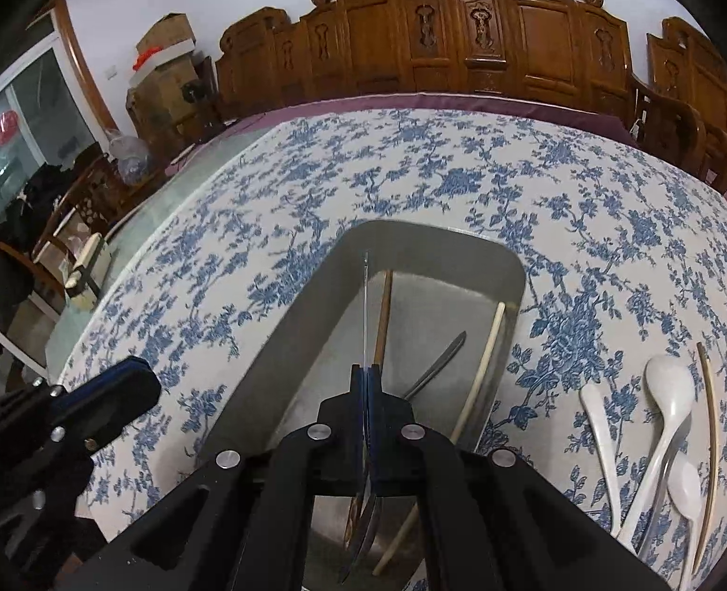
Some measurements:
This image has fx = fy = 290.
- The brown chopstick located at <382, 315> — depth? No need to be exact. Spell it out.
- Twenty-one centimetres
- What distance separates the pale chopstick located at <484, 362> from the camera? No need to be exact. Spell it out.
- Seventeen centimetres
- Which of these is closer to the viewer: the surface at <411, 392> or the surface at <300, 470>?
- The surface at <300, 470>
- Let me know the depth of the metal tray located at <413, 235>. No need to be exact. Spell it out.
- Nineteen centimetres
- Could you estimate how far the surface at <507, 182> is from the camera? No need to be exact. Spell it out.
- Twenty-eight centimetres
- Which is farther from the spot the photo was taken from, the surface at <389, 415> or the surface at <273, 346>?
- The surface at <273, 346>
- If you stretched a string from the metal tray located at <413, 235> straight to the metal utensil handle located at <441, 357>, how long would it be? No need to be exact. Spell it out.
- Eight centimetres
